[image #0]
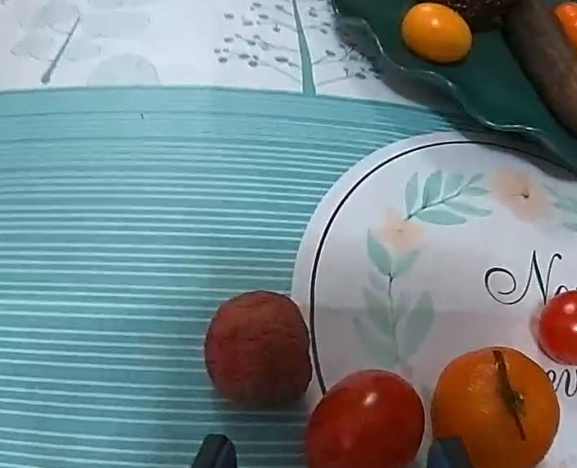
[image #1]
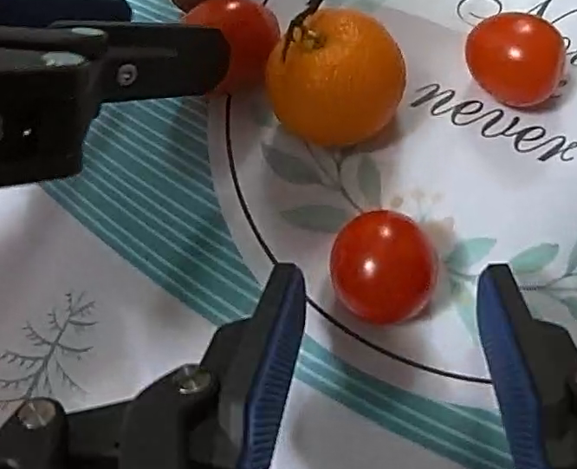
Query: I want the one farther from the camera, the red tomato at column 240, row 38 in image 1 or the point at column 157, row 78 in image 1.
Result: Of the red tomato at column 240, row 38 in image 1 and the point at column 157, row 78 in image 1, the one with the larger depth is the red tomato at column 240, row 38 in image 1.
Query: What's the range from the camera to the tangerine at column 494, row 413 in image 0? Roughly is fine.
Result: The tangerine at column 494, row 413 in image 0 sits 5in from the camera.
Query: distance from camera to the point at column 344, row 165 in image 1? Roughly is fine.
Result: The camera is separated from the point at column 344, row 165 in image 1 by 6in.
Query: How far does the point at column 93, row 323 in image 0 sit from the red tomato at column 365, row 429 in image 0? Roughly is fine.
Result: The real-world distance between the red tomato at column 365, row 429 in image 0 and the point at column 93, row 323 in image 0 is approximately 4in.
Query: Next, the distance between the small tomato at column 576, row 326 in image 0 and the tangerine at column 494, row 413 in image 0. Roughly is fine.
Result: Going straight from the small tomato at column 576, row 326 in image 0 to the tangerine at column 494, row 413 in image 0 covers 2in.
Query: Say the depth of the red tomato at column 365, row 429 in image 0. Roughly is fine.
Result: Measured from the camera, the red tomato at column 365, row 429 in image 0 is 5in away.
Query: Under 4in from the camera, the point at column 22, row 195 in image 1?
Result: No.
